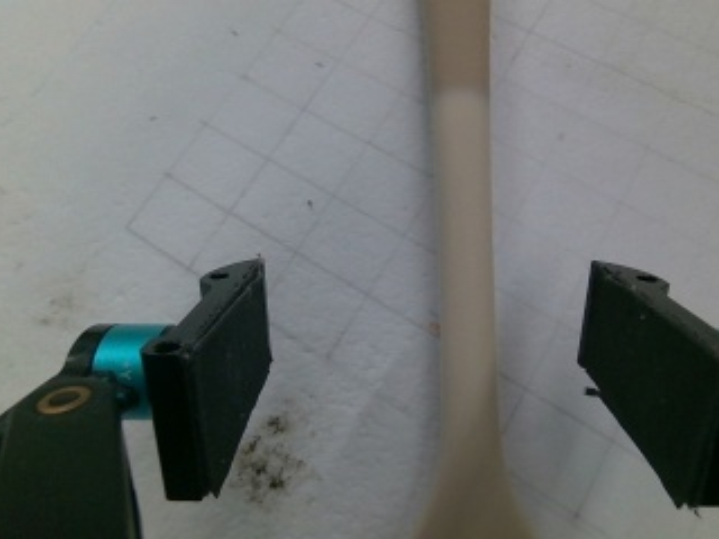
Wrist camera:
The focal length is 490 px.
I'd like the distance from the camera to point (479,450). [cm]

~11.9 cm

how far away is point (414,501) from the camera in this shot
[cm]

~11.9 cm

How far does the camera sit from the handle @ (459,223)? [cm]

~13.6 cm

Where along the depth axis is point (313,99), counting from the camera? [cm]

~15.1 cm

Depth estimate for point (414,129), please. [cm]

~14.6 cm

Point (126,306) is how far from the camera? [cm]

~13.9 cm

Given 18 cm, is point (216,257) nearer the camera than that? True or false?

true

